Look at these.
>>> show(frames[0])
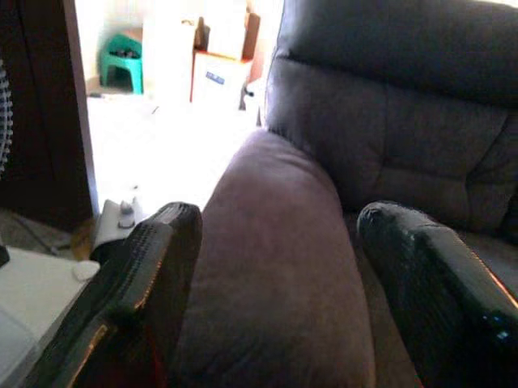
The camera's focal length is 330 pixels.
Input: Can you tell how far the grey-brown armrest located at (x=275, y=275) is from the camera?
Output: about 14.9 inches
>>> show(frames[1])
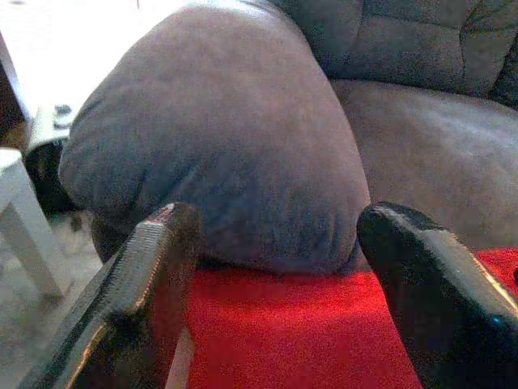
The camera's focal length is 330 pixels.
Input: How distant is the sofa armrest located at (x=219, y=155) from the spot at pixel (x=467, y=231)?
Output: about 12.5 inches
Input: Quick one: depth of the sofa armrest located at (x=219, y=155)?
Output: about 8.5 inches
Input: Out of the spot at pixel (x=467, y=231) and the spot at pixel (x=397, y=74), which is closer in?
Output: the spot at pixel (x=467, y=231)
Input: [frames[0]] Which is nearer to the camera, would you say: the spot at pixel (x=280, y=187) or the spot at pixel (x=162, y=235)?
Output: the spot at pixel (x=162, y=235)
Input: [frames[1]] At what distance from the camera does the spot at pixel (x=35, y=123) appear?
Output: about 29.7 inches
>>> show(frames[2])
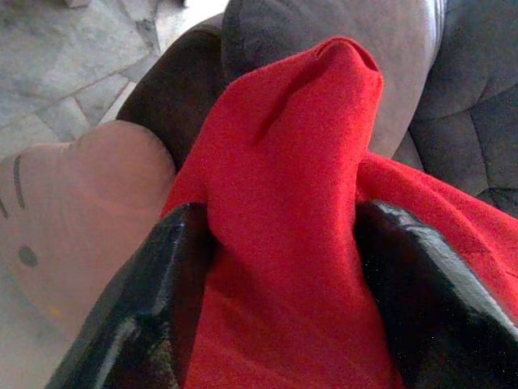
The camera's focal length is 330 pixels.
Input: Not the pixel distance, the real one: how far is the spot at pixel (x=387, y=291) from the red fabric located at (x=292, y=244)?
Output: about 0.9 inches
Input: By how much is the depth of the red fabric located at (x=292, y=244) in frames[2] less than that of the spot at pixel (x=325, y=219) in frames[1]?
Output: 6.4 inches
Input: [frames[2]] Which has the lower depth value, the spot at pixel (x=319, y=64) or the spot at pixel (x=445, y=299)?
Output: the spot at pixel (x=445, y=299)
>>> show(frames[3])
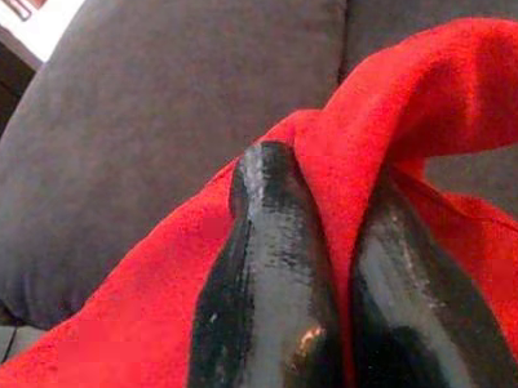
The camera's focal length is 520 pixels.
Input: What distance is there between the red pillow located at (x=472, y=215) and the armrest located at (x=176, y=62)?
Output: about 11.8 inches
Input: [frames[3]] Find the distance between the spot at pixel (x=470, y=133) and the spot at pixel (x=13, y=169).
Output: about 13.7 inches
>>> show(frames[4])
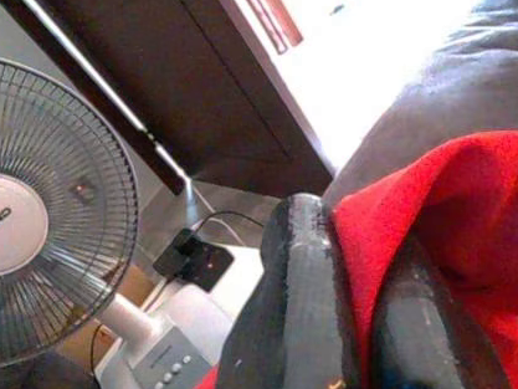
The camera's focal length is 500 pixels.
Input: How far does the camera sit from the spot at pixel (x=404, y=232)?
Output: about 2.7 inches
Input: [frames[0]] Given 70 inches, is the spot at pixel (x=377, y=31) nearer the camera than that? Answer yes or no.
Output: yes
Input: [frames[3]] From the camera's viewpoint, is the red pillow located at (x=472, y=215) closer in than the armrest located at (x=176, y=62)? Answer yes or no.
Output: yes
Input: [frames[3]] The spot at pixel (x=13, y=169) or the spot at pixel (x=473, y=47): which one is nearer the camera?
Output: the spot at pixel (x=473, y=47)
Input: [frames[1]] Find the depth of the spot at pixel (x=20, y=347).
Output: about 23.5 inches
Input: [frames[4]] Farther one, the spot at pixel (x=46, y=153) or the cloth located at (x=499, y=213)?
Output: the spot at pixel (x=46, y=153)
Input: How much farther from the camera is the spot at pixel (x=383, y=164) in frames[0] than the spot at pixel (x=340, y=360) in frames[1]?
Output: 21.7 inches
